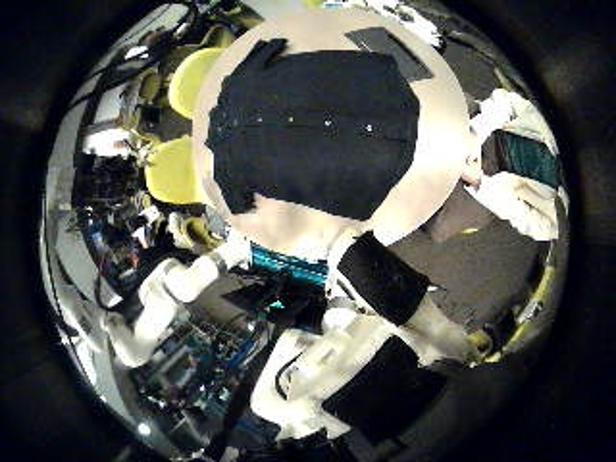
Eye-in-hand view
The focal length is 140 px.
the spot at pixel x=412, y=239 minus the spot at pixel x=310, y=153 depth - 62.9 centimeters
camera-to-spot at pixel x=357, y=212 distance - 32.2 centimeters
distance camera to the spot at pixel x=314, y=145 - 30.9 centimeters
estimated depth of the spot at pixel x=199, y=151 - 44.8 centimeters
